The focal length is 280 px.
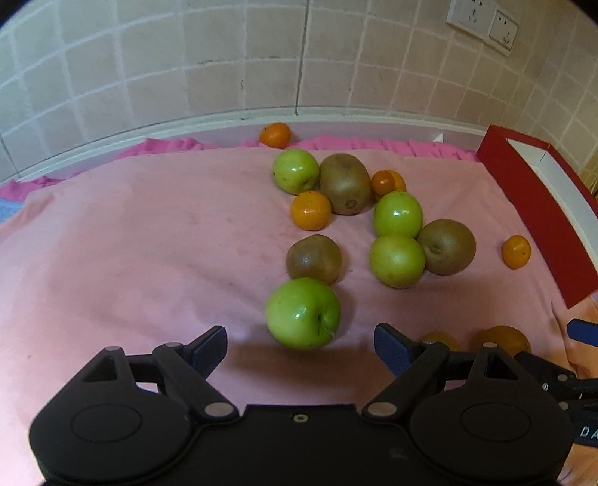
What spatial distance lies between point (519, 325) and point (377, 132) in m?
0.334

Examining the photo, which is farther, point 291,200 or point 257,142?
point 257,142

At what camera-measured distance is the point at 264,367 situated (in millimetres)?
175

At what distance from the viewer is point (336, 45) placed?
27.5 centimetres

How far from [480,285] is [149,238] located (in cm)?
31.6

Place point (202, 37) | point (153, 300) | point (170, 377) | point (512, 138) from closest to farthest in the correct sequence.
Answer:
point (170, 377), point (153, 300), point (202, 37), point (512, 138)

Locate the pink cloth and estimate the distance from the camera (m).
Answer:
(130, 242), 0.207 m

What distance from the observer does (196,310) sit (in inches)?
7.44

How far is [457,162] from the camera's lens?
1.170 feet

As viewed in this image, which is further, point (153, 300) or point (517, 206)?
point (517, 206)

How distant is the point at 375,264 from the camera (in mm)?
217

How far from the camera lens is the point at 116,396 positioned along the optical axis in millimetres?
56

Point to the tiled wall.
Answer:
(187, 68)

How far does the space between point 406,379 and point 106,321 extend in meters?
0.192

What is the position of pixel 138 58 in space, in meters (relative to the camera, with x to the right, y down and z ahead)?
(-0.187, -0.237, 0.220)

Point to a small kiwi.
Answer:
(313,258)

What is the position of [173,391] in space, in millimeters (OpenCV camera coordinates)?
(-36, 38, 69)

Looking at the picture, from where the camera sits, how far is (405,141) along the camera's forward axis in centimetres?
41.1

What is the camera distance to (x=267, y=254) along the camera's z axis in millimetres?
230

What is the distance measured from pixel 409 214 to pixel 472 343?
12.7cm
